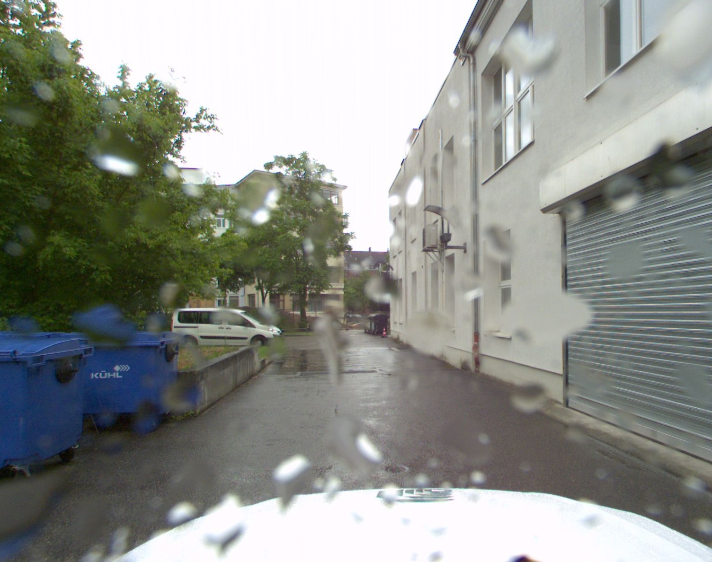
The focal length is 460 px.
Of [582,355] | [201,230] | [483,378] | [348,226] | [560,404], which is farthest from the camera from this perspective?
[348,226]

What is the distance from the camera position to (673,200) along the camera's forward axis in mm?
4797

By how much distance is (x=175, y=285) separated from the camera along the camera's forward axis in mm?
12346

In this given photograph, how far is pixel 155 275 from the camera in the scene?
10.6 meters

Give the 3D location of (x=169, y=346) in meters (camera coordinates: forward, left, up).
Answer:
(6.41, 2.43, -0.88)

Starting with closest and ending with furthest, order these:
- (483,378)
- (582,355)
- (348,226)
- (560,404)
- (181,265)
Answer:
1. (582,355)
2. (560,404)
3. (483,378)
4. (181,265)
5. (348,226)

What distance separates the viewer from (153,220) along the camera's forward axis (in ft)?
37.2

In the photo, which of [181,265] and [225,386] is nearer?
[225,386]

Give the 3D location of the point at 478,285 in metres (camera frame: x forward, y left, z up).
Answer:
(11.62, -3.22, -0.12)

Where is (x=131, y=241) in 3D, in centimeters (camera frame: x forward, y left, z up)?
(949, 424, 70)

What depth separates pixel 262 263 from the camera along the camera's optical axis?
3903cm

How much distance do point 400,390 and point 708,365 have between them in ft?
18.7

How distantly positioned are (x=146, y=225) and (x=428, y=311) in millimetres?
10331

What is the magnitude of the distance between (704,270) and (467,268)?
25.4 ft

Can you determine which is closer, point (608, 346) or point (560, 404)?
point (608, 346)

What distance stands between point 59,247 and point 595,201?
888 centimetres

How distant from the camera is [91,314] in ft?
35.0

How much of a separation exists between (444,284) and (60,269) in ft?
32.3

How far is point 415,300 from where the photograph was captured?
20.5 m

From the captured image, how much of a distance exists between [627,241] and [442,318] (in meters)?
9.44

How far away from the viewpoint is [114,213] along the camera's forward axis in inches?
370

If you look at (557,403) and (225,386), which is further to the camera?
(225,386)

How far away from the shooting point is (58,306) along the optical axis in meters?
10.1
